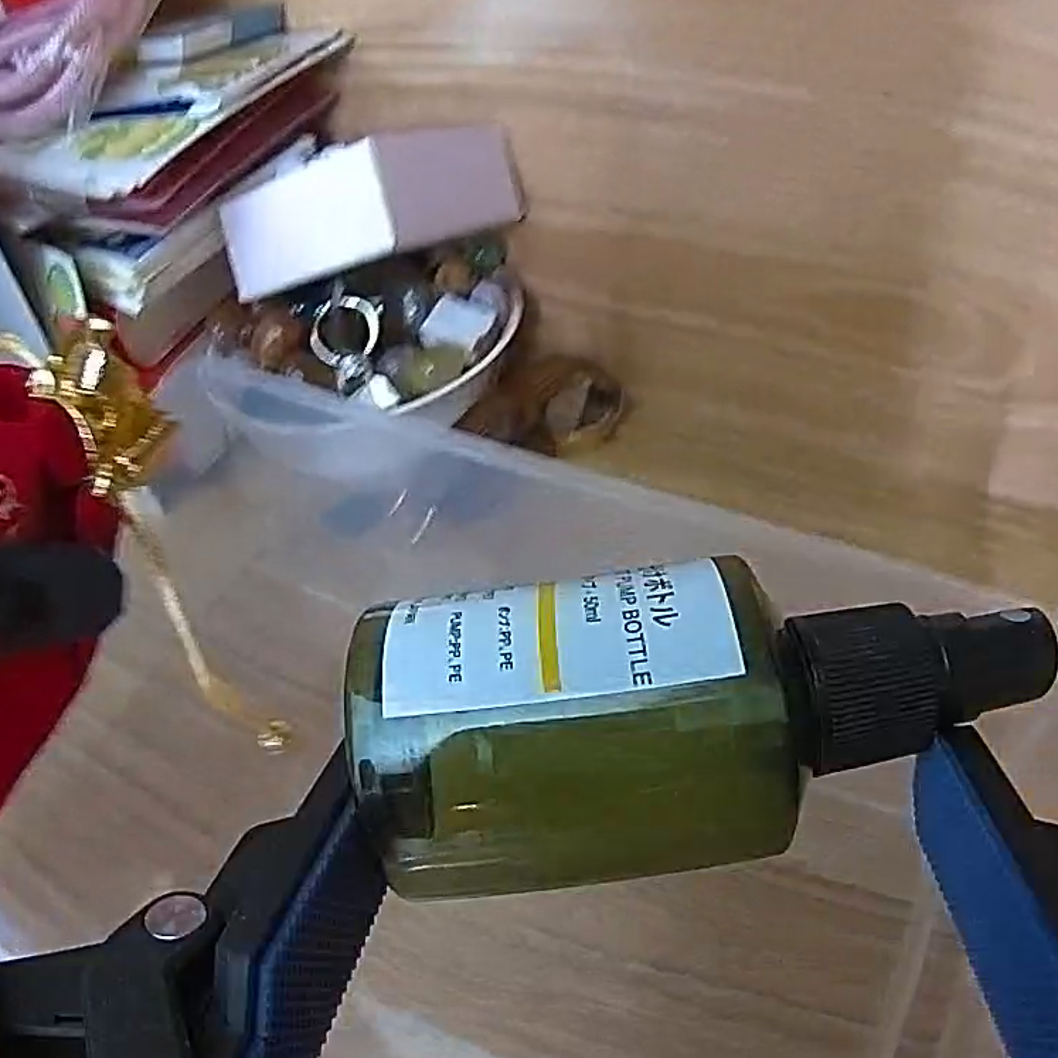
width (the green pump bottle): 1.5 inches
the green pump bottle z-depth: 3.7 inches
